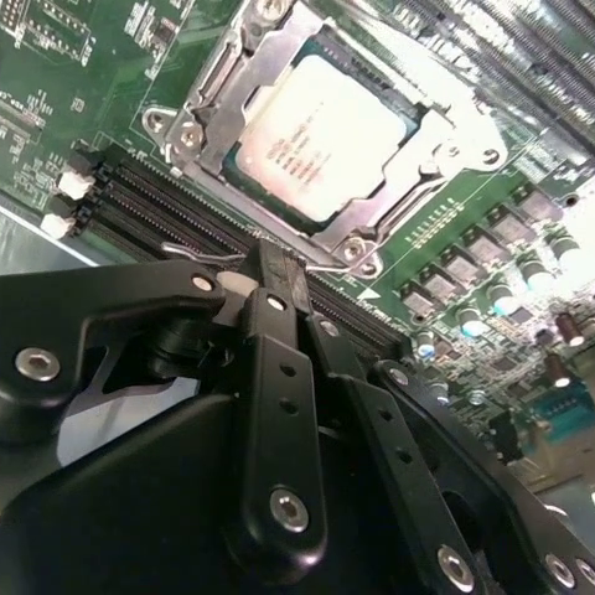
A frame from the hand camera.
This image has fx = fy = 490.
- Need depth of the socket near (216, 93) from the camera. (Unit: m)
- About 0.154 meters
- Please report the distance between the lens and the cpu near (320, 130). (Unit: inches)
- About 6.0 inches
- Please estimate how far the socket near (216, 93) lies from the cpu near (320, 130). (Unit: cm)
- About 3.5 centimeters
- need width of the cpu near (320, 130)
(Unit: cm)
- About 4.6 centimeters
